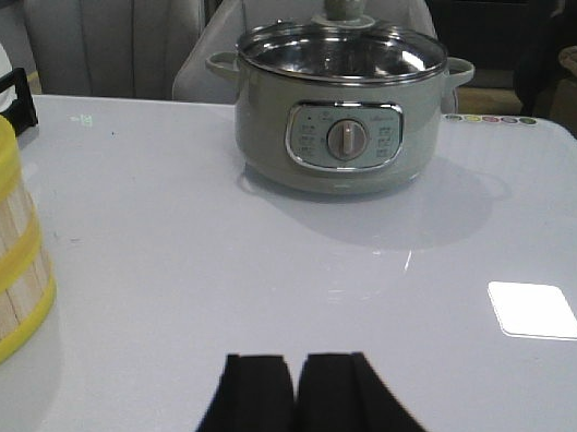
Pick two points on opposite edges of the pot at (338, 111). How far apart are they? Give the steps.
Actual size ≈ 18.1 cm
Edge pixels: (339, 27), (341, 194)
Size in pixels = √((341 - 339)² + (194 - 27)²) = 167 px
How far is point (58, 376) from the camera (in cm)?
39.2
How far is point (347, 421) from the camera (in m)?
0.095
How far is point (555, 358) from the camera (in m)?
0.421
